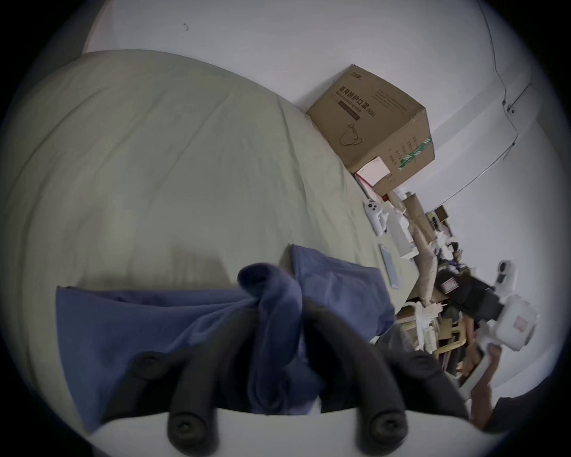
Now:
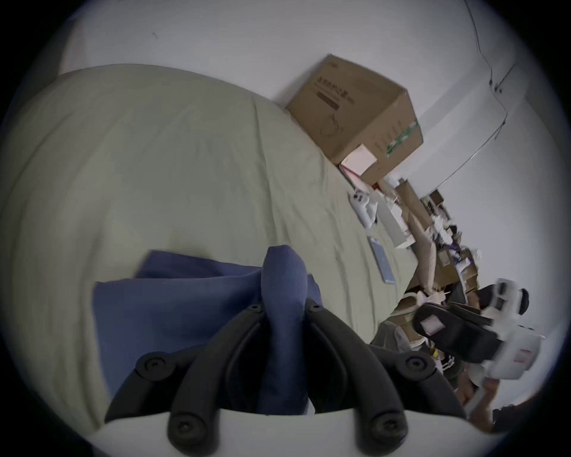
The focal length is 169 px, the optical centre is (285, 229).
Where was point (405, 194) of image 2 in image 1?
[412, 207]
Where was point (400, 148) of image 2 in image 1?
[413, 163]
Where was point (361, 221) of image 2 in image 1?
[373, 229]
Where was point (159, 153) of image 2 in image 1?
[206, 141]
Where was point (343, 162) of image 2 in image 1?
[359, 172]
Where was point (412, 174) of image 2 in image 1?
[419, 189]
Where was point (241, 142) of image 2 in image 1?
[276, 143]
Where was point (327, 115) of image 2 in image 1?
[348, 125]
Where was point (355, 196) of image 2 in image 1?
[369, 205]
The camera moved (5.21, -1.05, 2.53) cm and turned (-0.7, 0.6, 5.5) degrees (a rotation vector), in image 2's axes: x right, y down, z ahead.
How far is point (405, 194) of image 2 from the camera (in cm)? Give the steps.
Match in image 1: (412, 207)
Lens distortion: too large to triangulate
Estimated depth ≈ 130.4 cm
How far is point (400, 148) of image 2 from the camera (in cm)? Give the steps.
Match in image 1: (413, 163)
Lens distortion: too large to triangulate
Estimated depth ≈ 73.8 cm
